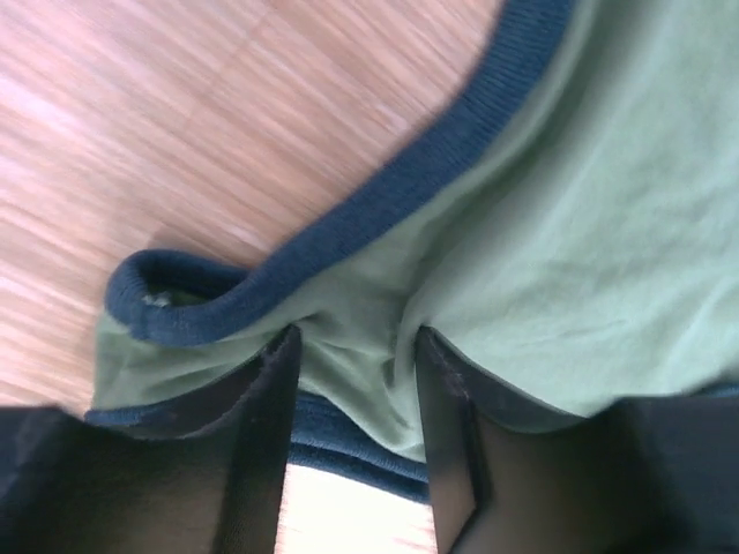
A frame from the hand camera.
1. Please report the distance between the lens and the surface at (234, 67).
I'd estimate 11.0 cm.
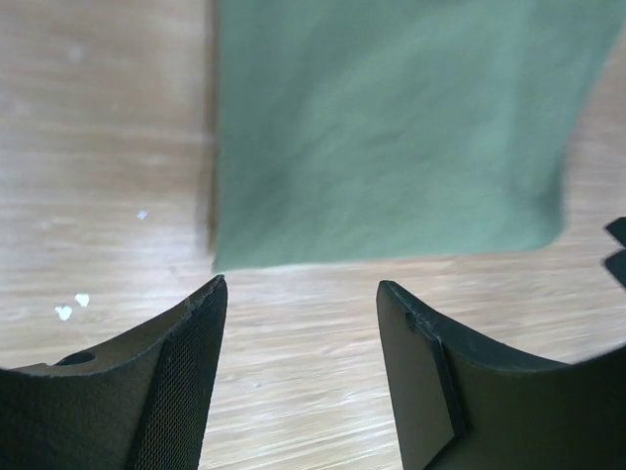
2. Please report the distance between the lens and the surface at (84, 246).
I'd estimate 18.3 cm.
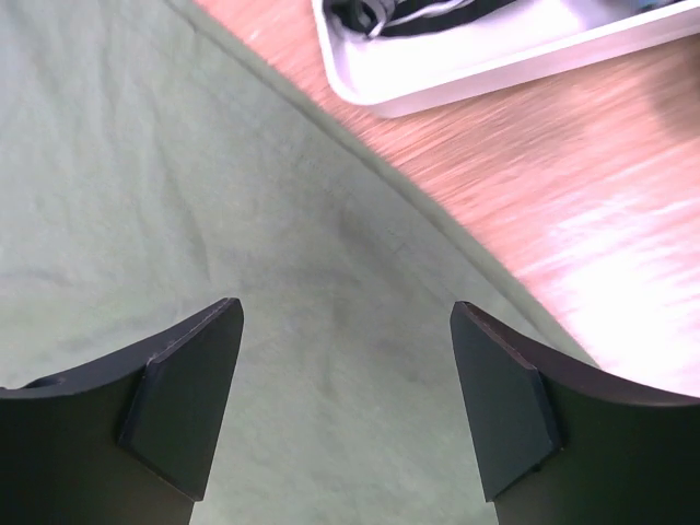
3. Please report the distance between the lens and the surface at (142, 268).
I'd estimate 24.1 cm.
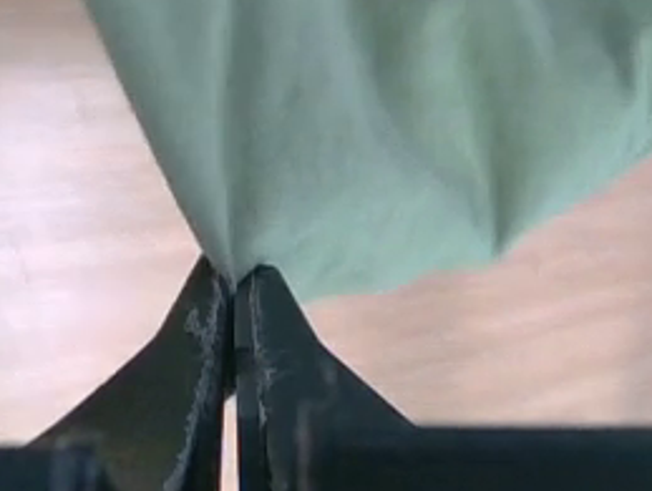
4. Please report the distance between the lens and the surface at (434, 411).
I'd estimate 46.6 cm.
